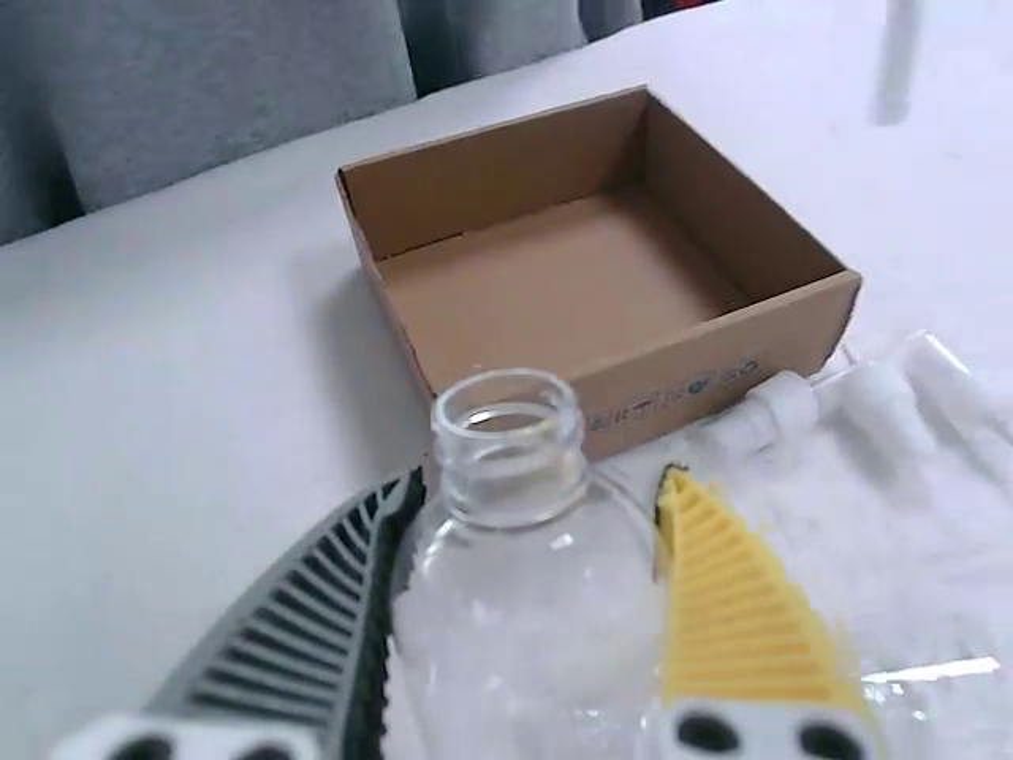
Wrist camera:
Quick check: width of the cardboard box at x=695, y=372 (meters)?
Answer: 0.172 m
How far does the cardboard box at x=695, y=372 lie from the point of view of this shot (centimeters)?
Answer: Estimated at 24.9 cm.
